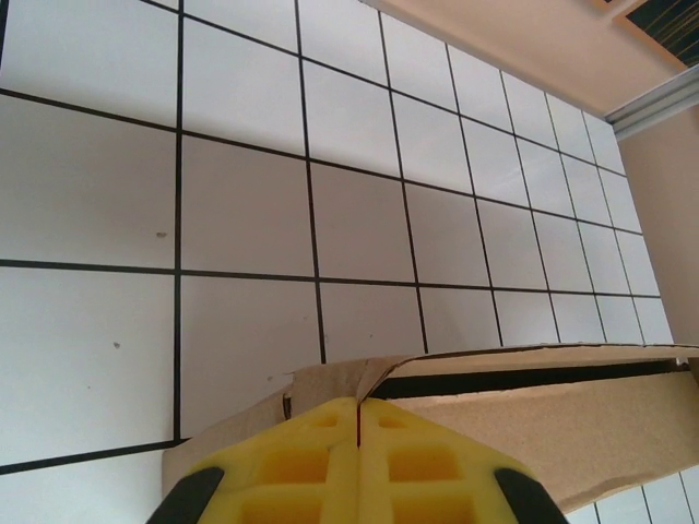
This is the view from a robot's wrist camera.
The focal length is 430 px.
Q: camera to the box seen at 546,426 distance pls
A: Approximately 16.8 cm
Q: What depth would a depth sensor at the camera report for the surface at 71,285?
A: Approximately 23.5 cm
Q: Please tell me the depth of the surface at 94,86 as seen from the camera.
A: Approximately 27.1 cm
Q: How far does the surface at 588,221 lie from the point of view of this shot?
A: Approximately 58.4 cm
